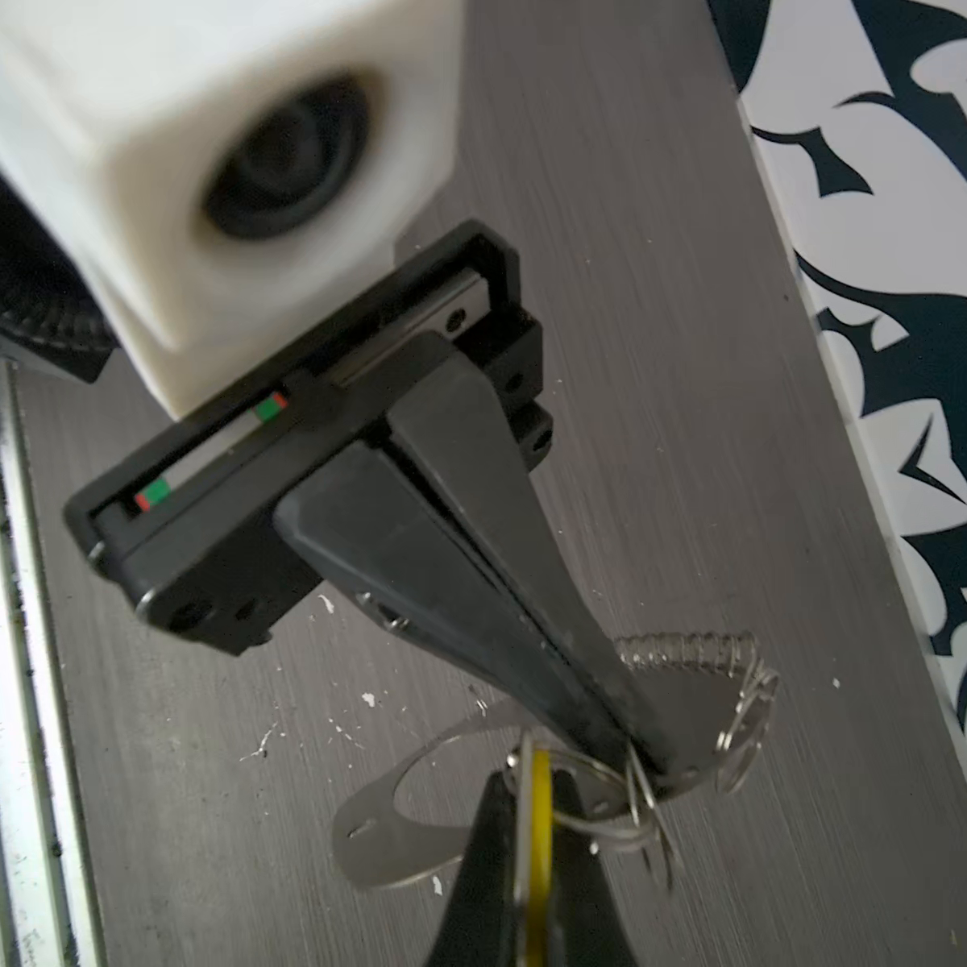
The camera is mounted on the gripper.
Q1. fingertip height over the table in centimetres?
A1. The drop is 35.1 cm.

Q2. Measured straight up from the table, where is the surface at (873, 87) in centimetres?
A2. It's 11.3 cm up.

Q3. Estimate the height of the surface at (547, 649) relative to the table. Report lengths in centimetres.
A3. It's 35.6 cm up.

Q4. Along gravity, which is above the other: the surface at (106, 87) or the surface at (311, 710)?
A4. It's the surface at (106, 87).

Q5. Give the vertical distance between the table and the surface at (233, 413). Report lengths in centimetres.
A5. Its height is 34.7 cm.

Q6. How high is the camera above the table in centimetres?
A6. The camera is at 45.1 cm.

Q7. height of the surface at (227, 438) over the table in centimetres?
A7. It's 34.9 cm up.

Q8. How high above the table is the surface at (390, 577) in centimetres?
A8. It's 35.6 cm up.

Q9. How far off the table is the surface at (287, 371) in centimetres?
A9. Its height is 34.8 cm.

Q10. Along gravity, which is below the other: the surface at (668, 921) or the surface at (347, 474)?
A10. The surface at (668, 921) is lower.

